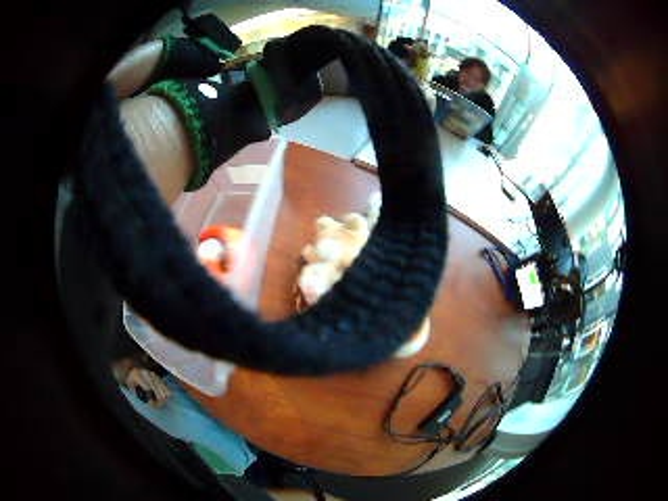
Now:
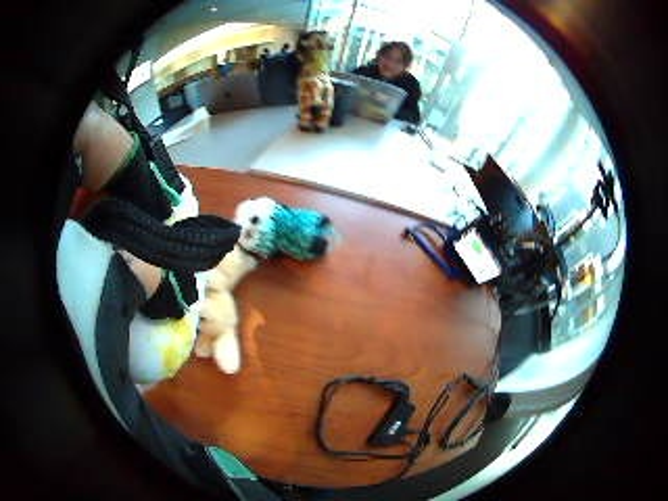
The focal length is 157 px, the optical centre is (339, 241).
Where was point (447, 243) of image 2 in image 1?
[511, 269]
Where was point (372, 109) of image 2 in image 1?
[457, 124]
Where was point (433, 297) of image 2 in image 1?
[493, 312]
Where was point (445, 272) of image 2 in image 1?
[505, 293]
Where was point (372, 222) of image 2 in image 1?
[460, 235]
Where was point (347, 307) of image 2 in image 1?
[434, 306]
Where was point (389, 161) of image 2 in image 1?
[473, 181]
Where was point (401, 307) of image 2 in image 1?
[471, 315]
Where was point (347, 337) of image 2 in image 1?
[429, 331]
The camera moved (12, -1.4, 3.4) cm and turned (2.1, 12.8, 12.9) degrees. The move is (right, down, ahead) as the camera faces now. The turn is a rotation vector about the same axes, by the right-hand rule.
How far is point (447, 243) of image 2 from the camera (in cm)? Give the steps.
Same point in image 1: (511, 269)
Lens distortion: too large to triangulate
Depth by eye ≈ 30.6 cm
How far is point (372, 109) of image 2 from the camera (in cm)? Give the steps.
Same point in image 1: (457, 124)
Lens distortion: too large to triangulate
Depth by eye ≈ 52.3 cm
